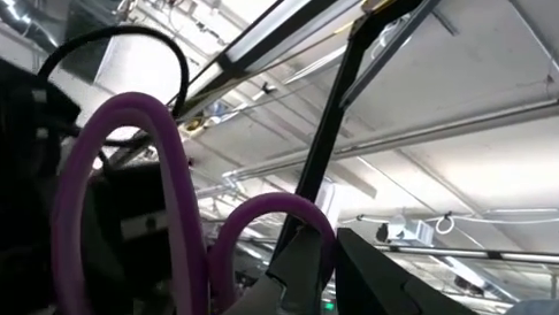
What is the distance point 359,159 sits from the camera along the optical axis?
3.993m

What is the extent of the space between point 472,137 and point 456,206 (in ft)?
3.832

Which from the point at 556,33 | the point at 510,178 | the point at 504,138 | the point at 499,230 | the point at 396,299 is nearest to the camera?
the point at 396,299

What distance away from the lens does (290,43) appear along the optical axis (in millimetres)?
1906

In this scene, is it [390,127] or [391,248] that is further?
[391,248]

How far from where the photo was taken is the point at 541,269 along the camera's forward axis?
3765 millimetres

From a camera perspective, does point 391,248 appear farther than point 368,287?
Yes

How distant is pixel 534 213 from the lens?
353.8cm

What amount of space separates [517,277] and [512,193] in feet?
4.491

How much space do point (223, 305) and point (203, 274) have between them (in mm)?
10

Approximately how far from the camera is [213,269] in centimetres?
10.2

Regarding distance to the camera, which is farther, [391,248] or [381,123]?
[391,248]

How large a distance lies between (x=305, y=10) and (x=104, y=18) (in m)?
2.022

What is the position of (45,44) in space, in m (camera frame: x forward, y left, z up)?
(3.495, 2.125, 1.026)

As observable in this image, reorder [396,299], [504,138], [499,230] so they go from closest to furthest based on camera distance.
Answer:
[396,299] < [504,138] < [499,230]

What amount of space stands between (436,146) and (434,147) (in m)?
0.024

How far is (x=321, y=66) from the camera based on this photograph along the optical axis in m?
3.093

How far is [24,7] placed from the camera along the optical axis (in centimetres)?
330.6

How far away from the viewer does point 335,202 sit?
456.4 cm

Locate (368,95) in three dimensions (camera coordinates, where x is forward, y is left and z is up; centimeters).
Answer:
(318.5, -76.2, 52.2)

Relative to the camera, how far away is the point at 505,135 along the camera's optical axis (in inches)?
115.41

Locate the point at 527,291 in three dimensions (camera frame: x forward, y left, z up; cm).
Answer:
(407.2, -285.6, -154.1)

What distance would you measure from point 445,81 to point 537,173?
4.247ft
